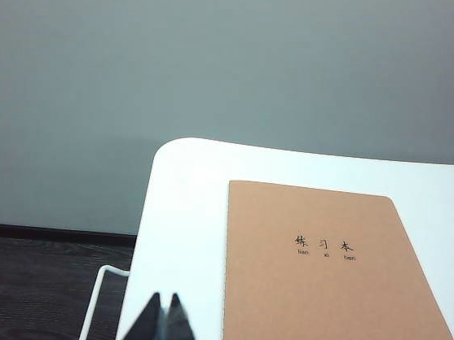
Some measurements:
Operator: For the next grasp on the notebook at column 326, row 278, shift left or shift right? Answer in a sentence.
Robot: To center on the notebook at column 326, row 278, the arm must translate right.
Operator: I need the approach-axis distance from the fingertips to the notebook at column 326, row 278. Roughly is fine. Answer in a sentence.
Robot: The axial distance from the jaws to the notebook at column 326, row 278 is 17 cm.
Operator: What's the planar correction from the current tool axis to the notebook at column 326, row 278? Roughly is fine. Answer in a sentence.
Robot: To line the gripper up with the notebook at column 326, row 278 in its own frame, it should move 12 cm right and 17 cm down.
